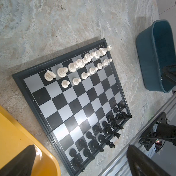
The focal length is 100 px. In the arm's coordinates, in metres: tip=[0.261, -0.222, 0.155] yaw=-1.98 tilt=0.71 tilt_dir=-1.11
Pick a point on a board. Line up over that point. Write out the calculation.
Board: pixel (74, 106)
Where the gripper would land: (50, 123)
Gap right in the image ≈ 0.056 m
Gap up in the image ≈ 0.030 m
Image right, in the arm's axes = (cos(yaw), sin(yaw)) = (cos(-1.98), sin(-1.98)) = (-0.398, -0.917)
Image up, in the arm's axes = (-sin(yaw), cos(yaw)) = (0.917, -0.398)
Move = gap right × image right + gap up × image up = 0.056 × (-0.398, -0.917) + 0.030 × (0.917, -0.398) = (0.005, -0.063) m
New position = tip + move = (0.261, -0.222) + (0.005, -0.063) = (0.266, -0.285) m
Length of the move = √(0.005² + (-0.063)²) = 0.063 m
Lined up already (within 0.02 m)? 0.063 ≥ 0.02, so no
